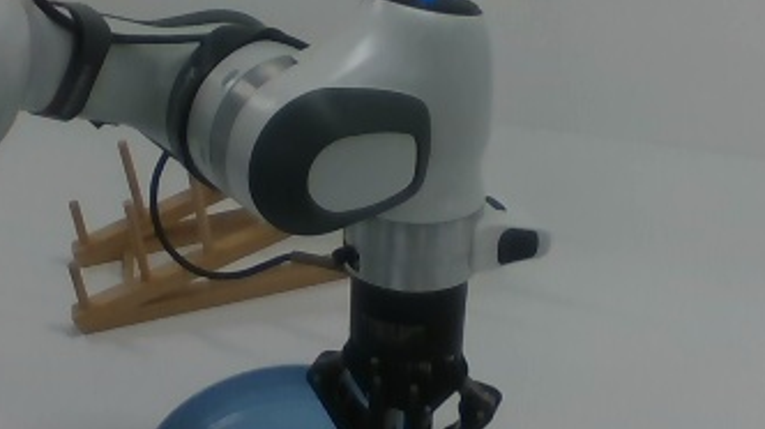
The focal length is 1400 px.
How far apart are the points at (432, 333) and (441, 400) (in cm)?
6.0
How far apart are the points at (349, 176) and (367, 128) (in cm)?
2.9
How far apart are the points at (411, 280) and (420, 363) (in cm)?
6.3
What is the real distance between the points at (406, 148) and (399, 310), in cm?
12.7
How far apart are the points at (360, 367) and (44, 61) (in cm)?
29.9
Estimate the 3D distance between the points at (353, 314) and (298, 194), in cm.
15.7
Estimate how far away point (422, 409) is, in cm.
90.5
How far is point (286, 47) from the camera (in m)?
0.805
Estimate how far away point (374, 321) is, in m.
0.869
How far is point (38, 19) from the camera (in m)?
0.745
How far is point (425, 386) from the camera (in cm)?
90.1
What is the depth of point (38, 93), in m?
0.770
